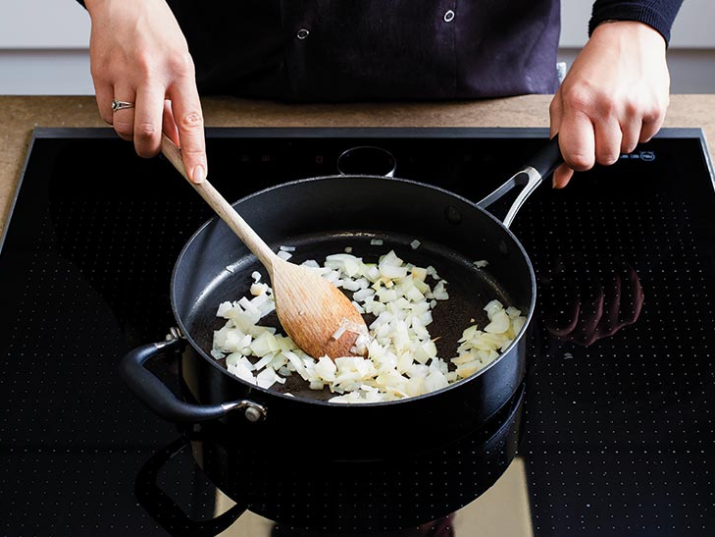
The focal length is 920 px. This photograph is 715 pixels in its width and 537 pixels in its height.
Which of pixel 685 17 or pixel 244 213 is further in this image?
pixel 685 17

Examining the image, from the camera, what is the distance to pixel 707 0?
1.90 m

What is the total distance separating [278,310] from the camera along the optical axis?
93cm

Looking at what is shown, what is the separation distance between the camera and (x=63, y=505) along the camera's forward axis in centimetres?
81

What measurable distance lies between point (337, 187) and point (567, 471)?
0.40 m

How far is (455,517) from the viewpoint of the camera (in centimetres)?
79

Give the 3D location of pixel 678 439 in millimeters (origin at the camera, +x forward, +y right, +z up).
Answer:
(855, 298, -159)

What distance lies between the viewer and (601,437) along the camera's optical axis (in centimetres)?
86

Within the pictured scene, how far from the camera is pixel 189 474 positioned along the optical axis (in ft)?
2.75

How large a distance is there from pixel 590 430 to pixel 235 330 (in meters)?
0.37

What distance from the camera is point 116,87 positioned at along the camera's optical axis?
3.21 feet

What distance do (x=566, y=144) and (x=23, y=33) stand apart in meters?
1.33

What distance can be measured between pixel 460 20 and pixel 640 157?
291 millimetres

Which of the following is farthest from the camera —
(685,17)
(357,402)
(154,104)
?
(685,17)

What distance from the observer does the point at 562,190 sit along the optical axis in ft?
3.73

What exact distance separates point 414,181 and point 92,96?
0.49m

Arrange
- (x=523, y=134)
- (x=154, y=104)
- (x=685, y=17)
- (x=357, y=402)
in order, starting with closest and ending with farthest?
(x=357, y=402)
(x=154, y=104)
(x=523, y=134)
(x=685, y=17)

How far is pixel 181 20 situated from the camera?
1.25m

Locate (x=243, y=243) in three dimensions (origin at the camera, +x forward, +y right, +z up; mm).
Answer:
(1029, -127, 27)

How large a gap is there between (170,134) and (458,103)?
426mm

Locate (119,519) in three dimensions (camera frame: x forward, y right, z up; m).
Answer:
(0.79, -0.21, -0.22)

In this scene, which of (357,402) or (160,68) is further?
(160,68)

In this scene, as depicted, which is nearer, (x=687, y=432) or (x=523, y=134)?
(x=687, y=432)
